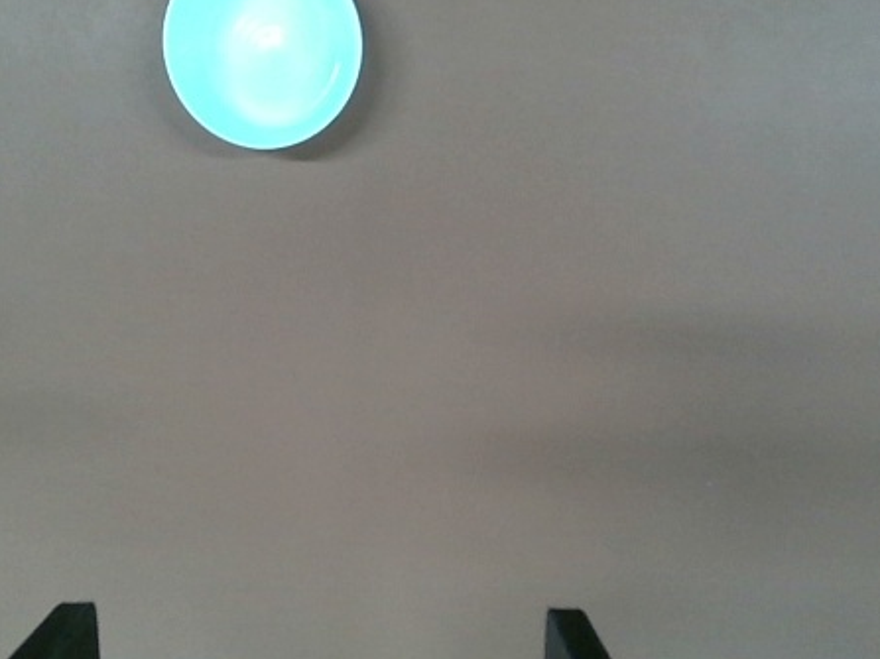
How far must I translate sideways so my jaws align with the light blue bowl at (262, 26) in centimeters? Left 6.1 cm.
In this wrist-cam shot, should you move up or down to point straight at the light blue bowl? Up.
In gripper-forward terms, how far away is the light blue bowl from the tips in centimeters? 35.6 cm.
